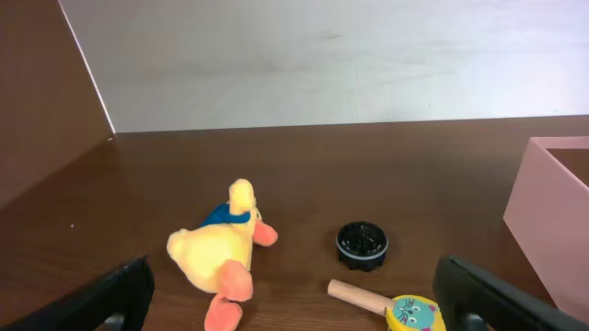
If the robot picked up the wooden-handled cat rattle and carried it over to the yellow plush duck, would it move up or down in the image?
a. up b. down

a.

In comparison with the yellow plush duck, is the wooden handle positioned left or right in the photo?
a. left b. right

b.

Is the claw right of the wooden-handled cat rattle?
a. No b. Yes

a.

